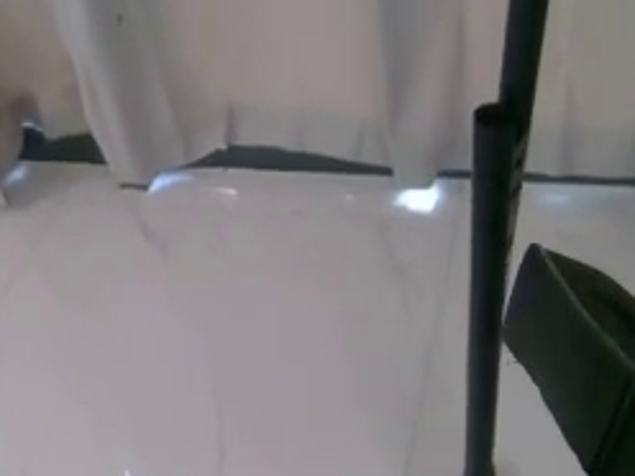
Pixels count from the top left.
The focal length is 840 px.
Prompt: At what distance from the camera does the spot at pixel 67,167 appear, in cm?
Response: 179.6 centimeters

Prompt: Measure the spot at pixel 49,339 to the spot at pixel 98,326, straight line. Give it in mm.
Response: 94 millimeters

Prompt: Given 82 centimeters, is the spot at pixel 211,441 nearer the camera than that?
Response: no

